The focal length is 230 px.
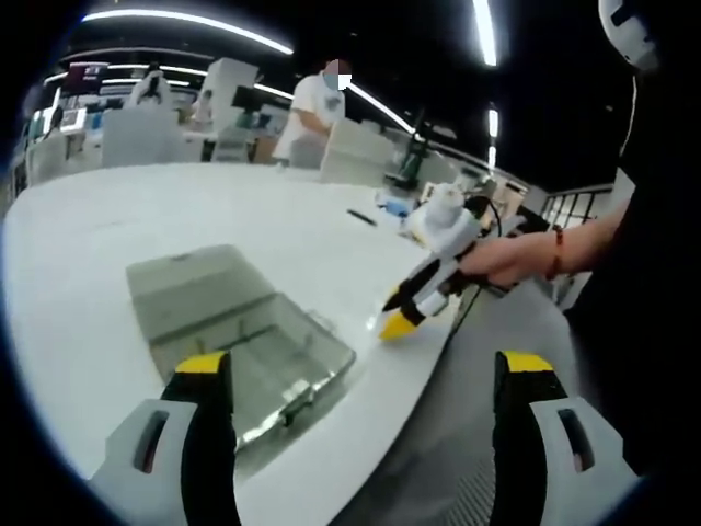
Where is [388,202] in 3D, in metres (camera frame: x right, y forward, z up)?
(0.133, 1.083, 0.248)

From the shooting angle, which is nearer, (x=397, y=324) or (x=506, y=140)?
(x=397, y=324)

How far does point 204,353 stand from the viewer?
0.583 feet

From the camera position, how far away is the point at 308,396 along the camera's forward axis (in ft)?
0.511

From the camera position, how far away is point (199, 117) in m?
2.540

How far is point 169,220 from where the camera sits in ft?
1.186

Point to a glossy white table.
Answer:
[100,230]

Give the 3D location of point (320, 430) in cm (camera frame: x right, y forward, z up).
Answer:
(-3.6, 16.5, -15.9)

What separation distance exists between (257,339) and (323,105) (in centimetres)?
148.7

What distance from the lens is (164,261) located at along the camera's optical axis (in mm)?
211

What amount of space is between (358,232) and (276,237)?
0.252 metres

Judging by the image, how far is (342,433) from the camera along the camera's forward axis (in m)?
0.168

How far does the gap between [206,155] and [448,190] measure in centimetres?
307.3

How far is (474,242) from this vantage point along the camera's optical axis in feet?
0.825

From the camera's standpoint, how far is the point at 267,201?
654 millimetres

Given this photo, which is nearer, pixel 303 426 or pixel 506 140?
pixel 303 426

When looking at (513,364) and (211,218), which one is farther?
(211,218)

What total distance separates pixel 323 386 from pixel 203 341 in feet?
0.407
